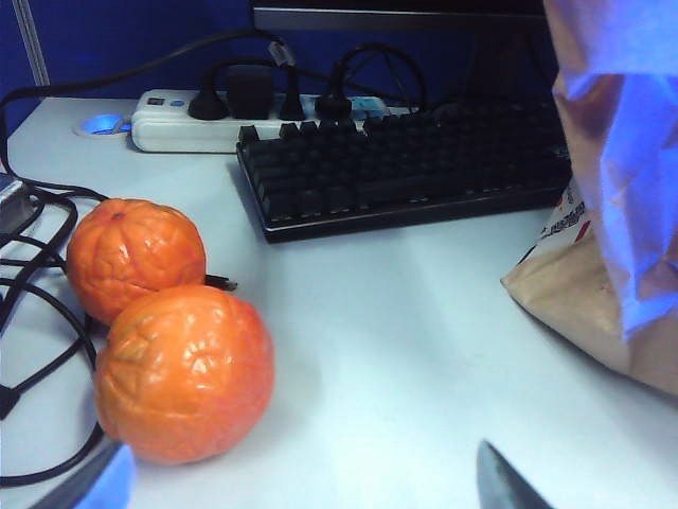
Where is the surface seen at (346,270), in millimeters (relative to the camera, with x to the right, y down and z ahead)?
(-1, 11, 356)

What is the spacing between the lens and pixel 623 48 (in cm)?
12.7

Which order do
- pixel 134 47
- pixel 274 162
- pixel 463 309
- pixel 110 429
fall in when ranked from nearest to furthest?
pixel 110 429 < pixel 463 309 < pixel 274 162 < pixel 134 47

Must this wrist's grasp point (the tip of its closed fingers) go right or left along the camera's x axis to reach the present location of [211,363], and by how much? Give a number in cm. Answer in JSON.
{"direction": "left", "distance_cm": 4.6}

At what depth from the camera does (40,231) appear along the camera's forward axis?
360 mm

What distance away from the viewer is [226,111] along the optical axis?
491 mm

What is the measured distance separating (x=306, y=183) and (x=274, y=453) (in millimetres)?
221

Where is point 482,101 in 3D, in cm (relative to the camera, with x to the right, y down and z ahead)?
(16.1, -18.5, 57.6)

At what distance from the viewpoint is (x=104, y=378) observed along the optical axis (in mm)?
196

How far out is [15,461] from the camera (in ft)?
0.725

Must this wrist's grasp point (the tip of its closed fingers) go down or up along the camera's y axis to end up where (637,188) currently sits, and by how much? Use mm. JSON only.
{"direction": "up", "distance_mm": 61}

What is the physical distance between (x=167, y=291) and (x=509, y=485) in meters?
0.174

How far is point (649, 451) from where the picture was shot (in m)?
0.253

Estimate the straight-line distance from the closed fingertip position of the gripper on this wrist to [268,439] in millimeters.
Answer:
159

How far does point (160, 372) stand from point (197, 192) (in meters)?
0.271

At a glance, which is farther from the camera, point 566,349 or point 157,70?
point 157,70

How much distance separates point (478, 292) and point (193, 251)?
0.652 ft

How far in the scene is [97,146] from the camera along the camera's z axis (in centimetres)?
48.8

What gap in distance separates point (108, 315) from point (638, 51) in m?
0.256

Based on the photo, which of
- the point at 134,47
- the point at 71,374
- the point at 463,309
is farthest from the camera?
the point at 134,47

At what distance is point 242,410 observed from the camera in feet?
0.674

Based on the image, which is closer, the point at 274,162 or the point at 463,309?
the point at 463,309

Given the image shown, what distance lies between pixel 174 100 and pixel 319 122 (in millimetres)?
158

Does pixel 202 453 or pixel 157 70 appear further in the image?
pixel 157 70

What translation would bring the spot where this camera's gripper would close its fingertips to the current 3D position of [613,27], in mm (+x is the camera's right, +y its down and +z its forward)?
(78, -97, 31)

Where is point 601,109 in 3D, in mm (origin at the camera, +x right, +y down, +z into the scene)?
(79, -46, 151)

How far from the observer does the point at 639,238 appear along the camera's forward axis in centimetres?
17.9
